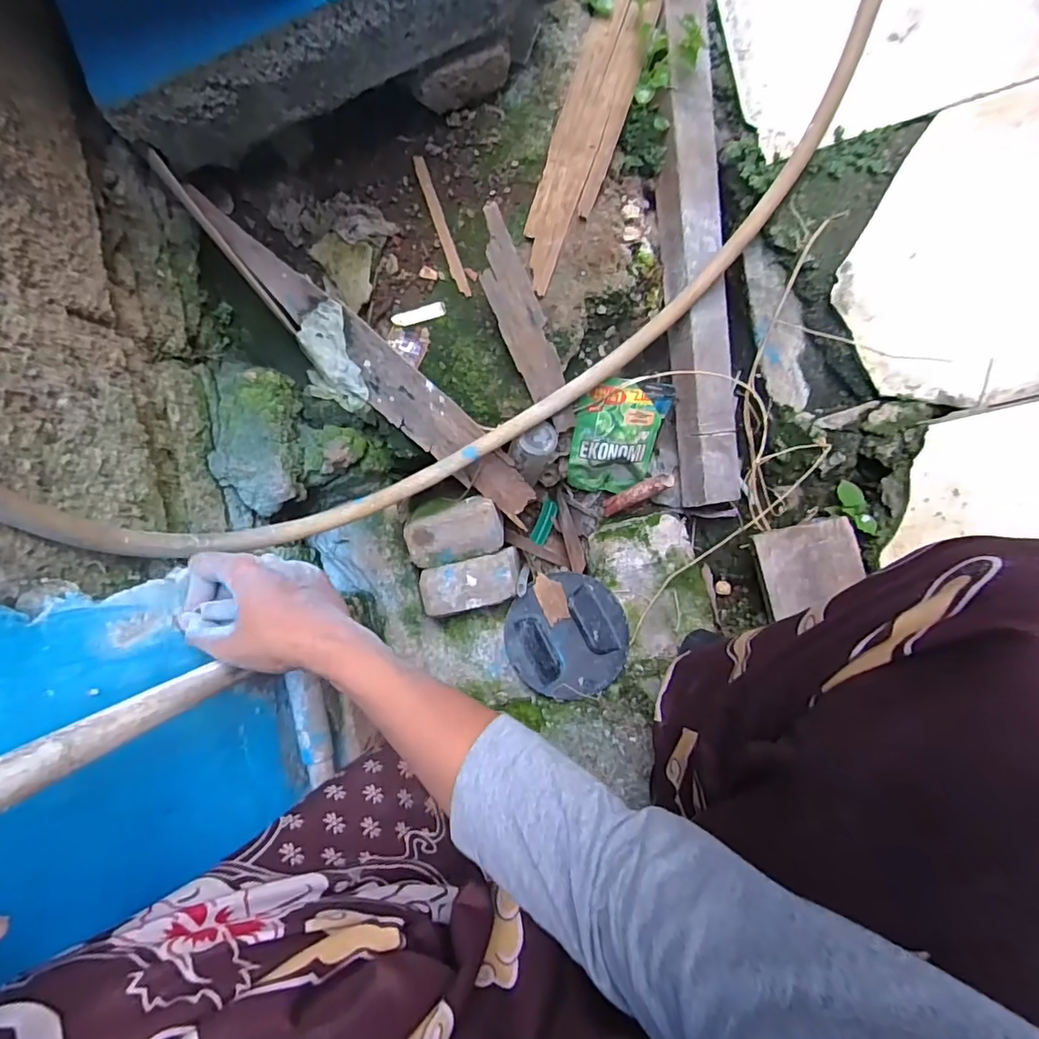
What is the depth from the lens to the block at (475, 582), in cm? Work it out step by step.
Opposite edges: (421, 598), (519, 571)
True size parallel to the image plane ≈ 11.9 cm
Size in the image = √((519 − 421)² + (598 − 571)²) = 102 px
Focal length ≈ 540 px
Distance = focal length × true size / size in the image = 540 × 11.9 / 102 = 63.0 cm
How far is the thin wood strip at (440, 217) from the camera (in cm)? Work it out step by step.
Opposite edges: (415, 155), (466, 297)
True size parallel to the image plane ≈ 16.3 cm
Size in the image = √((466 − 415)² + (297 − 155)²) = 151 px
Distance = focal length × true size / size in the image = 540 × 16.3 / 151 = 58.3 cm
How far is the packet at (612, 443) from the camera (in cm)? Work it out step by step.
Opposite edges: (629, 381), (610, 493)
True size parallel to the image plane ≈ 13.6 cm
Size in the image = √((629 − 610)² + (493 − 381)²) = 114 px
Distance = focal length × true size / size in the image = 540 × 13.6 / 114 = 64.4 cm
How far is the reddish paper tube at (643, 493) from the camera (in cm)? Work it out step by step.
Opposite edges: (602, 512), (674, 476)
True size parallel to the image plane ≈ 10.1 cm
Size in the image = √((674 − 602)² + (512 − 476)²) = 80 px
Distance = focal length × true size / size in the image = 540 × 10.1 / 80 = 68.2 cm
